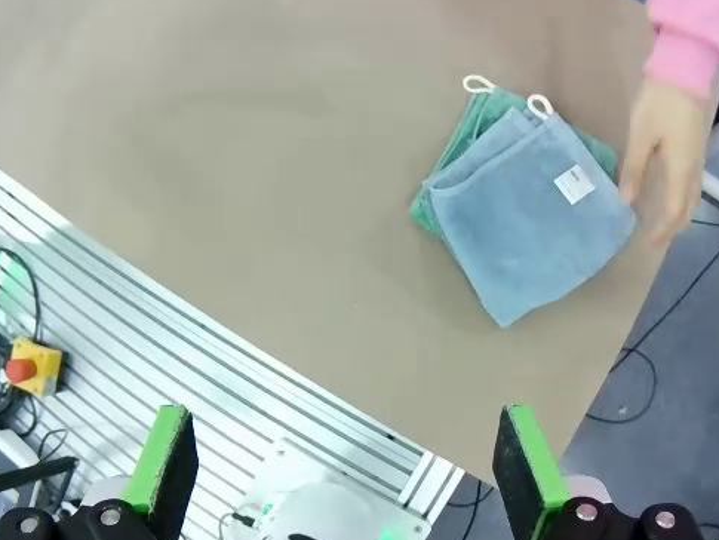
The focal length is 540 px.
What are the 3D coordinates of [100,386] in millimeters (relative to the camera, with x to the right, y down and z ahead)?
(-404, 183, 759)

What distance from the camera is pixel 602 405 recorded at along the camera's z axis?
1.348 meters

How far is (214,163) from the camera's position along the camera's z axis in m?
0.615

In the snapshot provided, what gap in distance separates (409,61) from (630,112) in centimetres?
26.7

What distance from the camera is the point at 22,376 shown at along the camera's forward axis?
0.673 meters

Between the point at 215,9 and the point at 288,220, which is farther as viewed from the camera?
the point at 215,9

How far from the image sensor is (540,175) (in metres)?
0.531

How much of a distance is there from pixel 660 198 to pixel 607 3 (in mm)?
256

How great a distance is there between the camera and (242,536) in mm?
655

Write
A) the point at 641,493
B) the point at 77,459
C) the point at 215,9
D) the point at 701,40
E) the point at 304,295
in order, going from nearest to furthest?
the point at 701,40 < the point at 304,295 < the point at 215,9 < the point at 77,459 < the point at 641,493

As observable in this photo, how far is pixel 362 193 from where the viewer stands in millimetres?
585

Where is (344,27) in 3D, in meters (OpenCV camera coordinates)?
(-0.017, -0.295, 0.610)

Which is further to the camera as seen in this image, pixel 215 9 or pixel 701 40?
pixel 215 9

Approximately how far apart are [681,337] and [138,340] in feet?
4.487

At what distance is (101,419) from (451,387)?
21.67 inches

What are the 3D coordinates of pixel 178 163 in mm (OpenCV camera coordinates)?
(-220, -129, 622)

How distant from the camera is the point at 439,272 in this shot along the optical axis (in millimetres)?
564

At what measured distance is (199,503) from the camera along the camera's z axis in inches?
28.21

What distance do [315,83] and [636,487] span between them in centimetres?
137.4

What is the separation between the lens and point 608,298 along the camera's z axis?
0.536 m

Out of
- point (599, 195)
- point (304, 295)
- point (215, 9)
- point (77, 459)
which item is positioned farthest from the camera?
point (77, 459)

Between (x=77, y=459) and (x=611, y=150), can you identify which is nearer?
(x=611, y=150)

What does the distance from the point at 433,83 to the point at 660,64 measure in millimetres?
261
